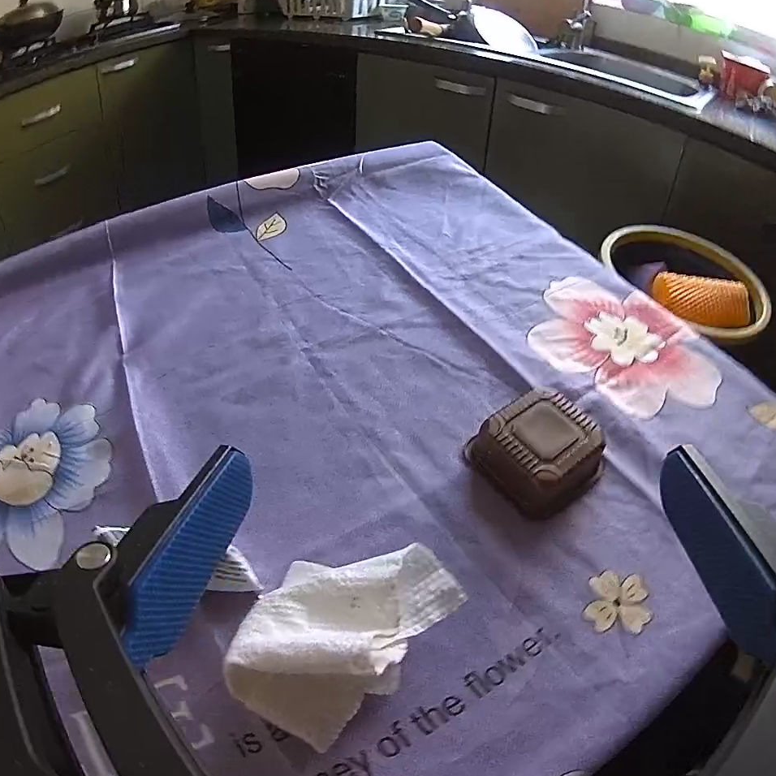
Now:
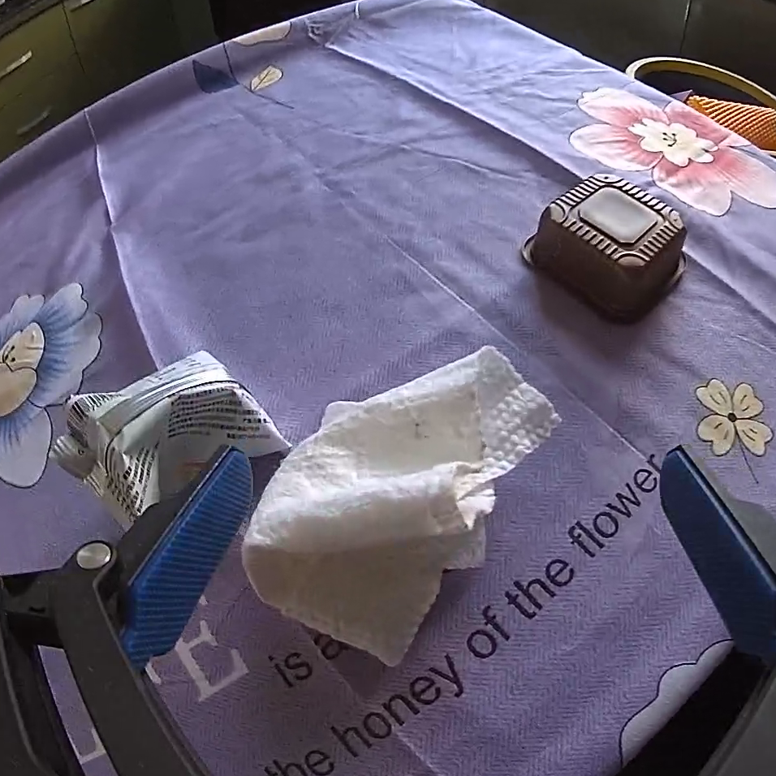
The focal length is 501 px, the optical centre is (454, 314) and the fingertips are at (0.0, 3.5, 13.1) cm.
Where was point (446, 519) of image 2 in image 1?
[363, 667]
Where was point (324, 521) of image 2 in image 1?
[282, 656]
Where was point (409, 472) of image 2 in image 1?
[344, 629]
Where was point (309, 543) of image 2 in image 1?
[270, 667]
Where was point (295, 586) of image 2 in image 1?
[256, 690]
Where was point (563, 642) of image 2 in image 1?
[449, 755]
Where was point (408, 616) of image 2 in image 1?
[335, 721]
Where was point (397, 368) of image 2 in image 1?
[349, 538]
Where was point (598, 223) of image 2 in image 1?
[526, 439]
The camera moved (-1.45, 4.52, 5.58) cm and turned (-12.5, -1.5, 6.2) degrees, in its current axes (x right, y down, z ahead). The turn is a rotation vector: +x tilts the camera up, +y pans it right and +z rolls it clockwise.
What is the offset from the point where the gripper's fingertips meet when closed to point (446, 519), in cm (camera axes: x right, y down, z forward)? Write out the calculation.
Match in image 1: (363, 667)
Lens distortion: too large to triangulate
Depth by eye ≈ 11.2 cm
Right of the camera ≈ -0.2 cm
Down from the camera ≈ 4.9 cm
From the fingertips = (right, down, depth) − fingertips = (-0.2, 4.9, 11.2) − (0.0, 3.5, 13.1) = (-0.2, 1.4, -1.9) cm
Between the fingers? yes
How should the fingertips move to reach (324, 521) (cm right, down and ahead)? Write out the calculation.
Match in image 1: (282, 656)
Lens distortion: too large to triangulate
Depth by eye ≈ 11.4 cm
Right of the camera ≈ -3.2 cm
Down from the camera ≈ 5.1 cm
From the fingertips = (right, down, depth) − fingertips = (-3.2, 5.1, 11.4) − (0.0, 3.5, 13.1) = (-3.2, 1.6, -1.7) cm
Between the fingers? maybe
